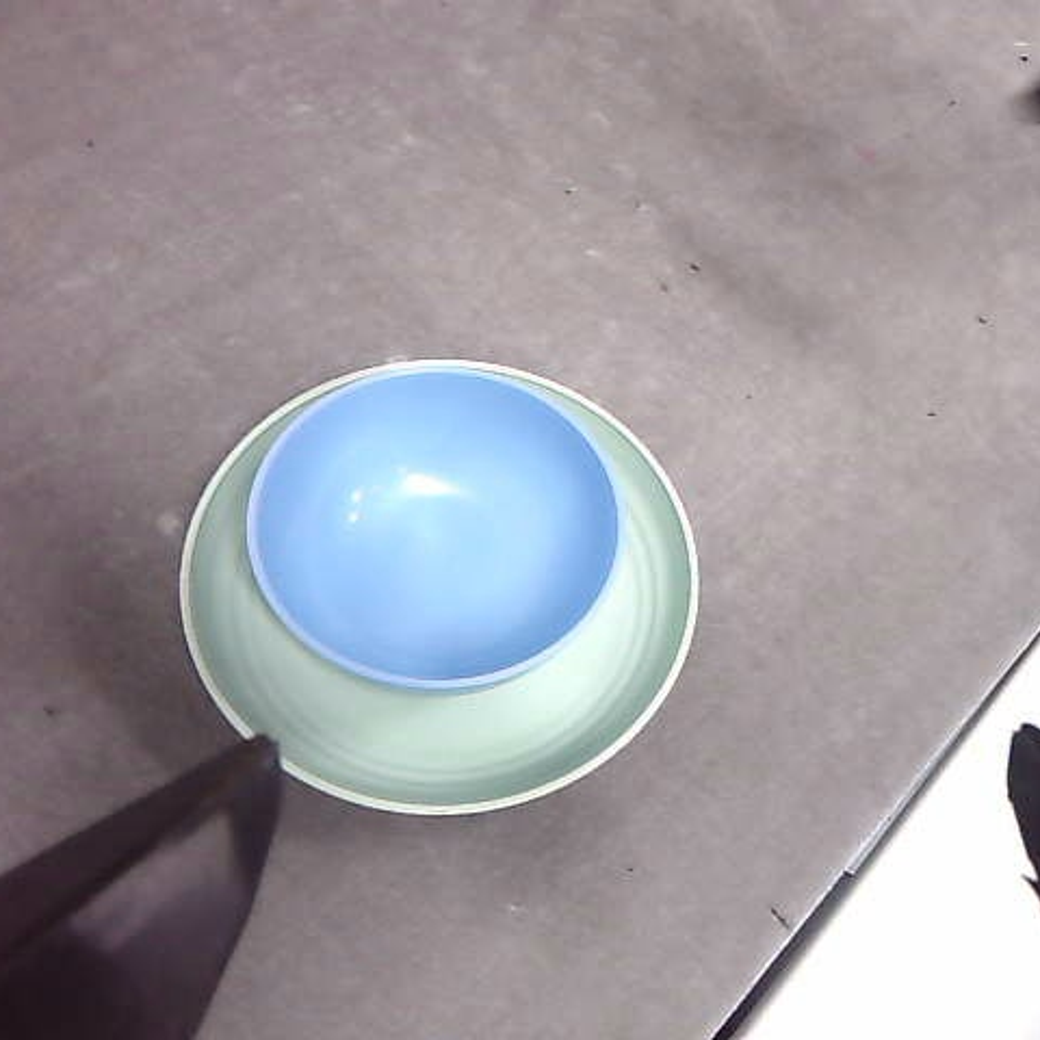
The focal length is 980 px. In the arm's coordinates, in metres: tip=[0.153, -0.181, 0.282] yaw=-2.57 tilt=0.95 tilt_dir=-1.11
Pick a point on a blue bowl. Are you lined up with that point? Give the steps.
Blue bowl: at (432, 510)
Going straight down, the gripper lands at: (536, 1027)
Gap right in the picture ≈ -0.056 m
Gap up in the picture ≈ 0.188 m
Picture right, in the arm's axes = (cos(yaw), sin(yaw)) = (cos(-2.57), sin(-2.57)) = (-0.841, -0.541)
Picture up, in the arm's axes = (-sin(yaw), cos(yaw)) = (0.541, -0.841)
Move = gap right · picture right + gap up · picture up = -0.056 · (-0.841, -0.541) + 0.188 · (0.541, -0.841) = (0.149, -0.128) m
New position = tip + move = (0.153, -0.181) + (0.149, -0.128) = (0.302, -0.309) m
Length of the move = √(0.149² + (-0.128)²) = 0.196 m
Lined up (within 0.02 m)? 0.196 ≥ 0.02, so no
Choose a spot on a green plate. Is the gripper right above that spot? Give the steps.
Green plate: at (399, 748)
Going straight down, the gripper lands at: (536, 1027)
Gap right in the picture ≈ -0.058 m
Gap up in the picture ≈ 0.092 m
Picture right, in the arm's axes = (cos(yaw), sin(yaw)) = (cos(-2.57), sin(-2.57)) = (-0.841, -0.541)
Picture up, in the arm's axes = (-sin(yaw), cos(yaw)) = (0.541, -0.841)
Move = gap right · picture right + gap up · picture up = -0.058 · (-0.841, -0.541) + 0.092 · (0.541, -0.841) = (0.099, -0.046) m
New position = tip + move = (0.153, -0.181) + (0.099, -0.046) = (0.252, -0.227) m
Length of the move = √(0.099² + (-0.046)²) = 0.109 m
Lined up (within 0.02 m)? 0.109 ≥ 0.02, so no
